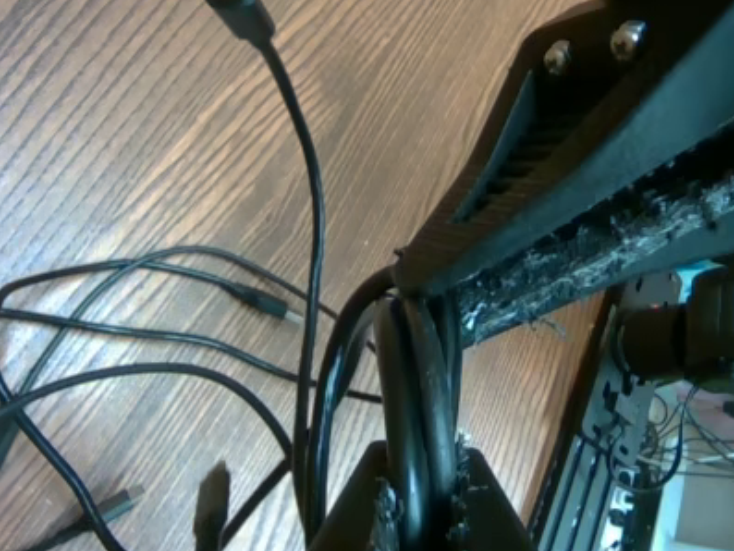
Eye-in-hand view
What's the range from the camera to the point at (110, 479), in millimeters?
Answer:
roughly 346 millimeters
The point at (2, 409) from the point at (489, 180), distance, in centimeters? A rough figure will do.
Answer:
roughly 31 centimeters
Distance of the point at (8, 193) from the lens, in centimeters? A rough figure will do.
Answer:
roughly 35 centimeters
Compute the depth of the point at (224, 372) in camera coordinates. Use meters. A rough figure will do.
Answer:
roughly 0.38 meters
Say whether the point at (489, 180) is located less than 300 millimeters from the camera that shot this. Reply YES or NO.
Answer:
YES
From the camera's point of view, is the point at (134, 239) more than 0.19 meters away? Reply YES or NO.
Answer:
YES
